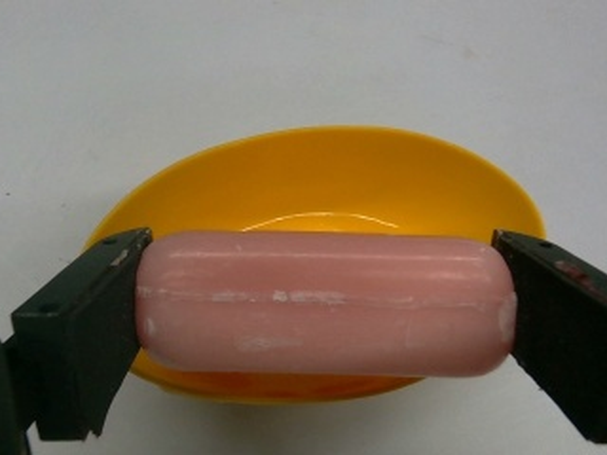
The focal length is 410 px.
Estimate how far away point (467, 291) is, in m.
0.07
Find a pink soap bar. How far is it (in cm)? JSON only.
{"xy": [262, 302], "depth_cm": 7.5}
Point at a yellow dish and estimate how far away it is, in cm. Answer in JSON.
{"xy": [351, 179], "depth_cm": 13.5}
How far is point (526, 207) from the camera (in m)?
0.12
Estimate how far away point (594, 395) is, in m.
0.07
